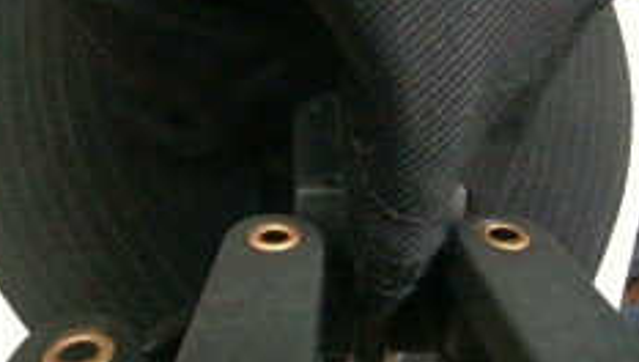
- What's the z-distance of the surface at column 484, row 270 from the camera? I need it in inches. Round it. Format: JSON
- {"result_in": 3}
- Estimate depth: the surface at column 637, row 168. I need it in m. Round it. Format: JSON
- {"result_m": 0.46}
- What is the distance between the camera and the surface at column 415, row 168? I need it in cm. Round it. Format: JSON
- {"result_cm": 7}
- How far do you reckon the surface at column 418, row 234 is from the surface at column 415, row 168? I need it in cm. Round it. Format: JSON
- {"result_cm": 1}
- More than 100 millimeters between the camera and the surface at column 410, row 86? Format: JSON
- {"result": false}
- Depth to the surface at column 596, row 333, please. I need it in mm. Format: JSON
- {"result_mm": 63}
